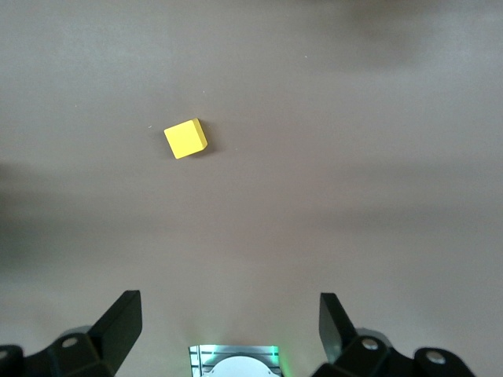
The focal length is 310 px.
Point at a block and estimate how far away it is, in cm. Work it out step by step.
Location: (185, 137)
Opposite edges: (180, 123), (191, 153)
Apparent span = √((191 - 180)² + (153 - 123)²) = 32 px
True span ≈ 5.0 cm
Distance from the camera = focal length · true span / apparent span = 310 · 5.0 / 32 = 48.4 cm
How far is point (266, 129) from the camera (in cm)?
51.8
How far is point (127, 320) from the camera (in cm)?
13.4
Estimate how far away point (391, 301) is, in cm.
61.6
